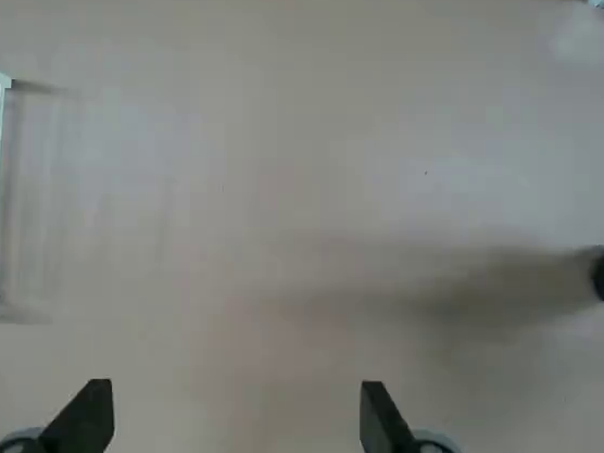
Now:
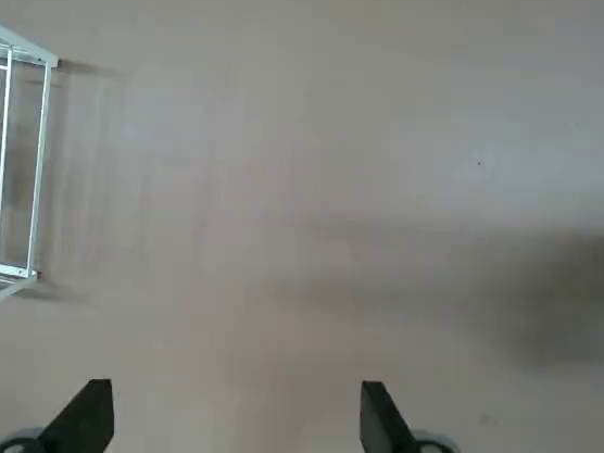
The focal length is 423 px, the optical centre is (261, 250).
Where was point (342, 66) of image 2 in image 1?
[293, 84]
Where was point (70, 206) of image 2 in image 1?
[27, 226]
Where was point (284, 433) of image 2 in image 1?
[251, 444]
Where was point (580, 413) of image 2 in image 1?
[530, 405]
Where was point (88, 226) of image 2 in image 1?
[46, 245]
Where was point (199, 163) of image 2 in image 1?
[157, 179]
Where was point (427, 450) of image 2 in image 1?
on the gripper
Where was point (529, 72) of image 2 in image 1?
[465, 88]
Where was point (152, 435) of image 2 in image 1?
out of view
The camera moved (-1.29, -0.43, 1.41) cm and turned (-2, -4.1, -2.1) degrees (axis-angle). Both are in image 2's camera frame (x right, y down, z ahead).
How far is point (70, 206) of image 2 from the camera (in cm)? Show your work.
In image 1: (27, 226)
Lens distortion: small
Without the rotation = (27, 226) rotated by (2, 4.1, 2.1) degrees = (66, 205)
Parallax in x = 66 − 70 = -4 px, too small to triangulate
Depth by eye ≈ 59.9 cm
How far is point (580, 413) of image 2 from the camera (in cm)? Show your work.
In image 1: (530, 405)
Lens distortion: small
Without the rotation = (530, 405) rotated by (2, 4.1, 2.1) degrees = (565, 406)
Parallax in x = 565 − 580 = -15 px
Pixels from centre = 565 − 261 = 304 px
Depth = (focal length × move right − pixels from centre × move ahead) ÷ parallax = (423 × (-1.29) − 304 × 1.41) ÷ (-15) = (-545.67 − 428.64) ÷ (-15) = -974.31 ÷ (-15) = 65.0 cm
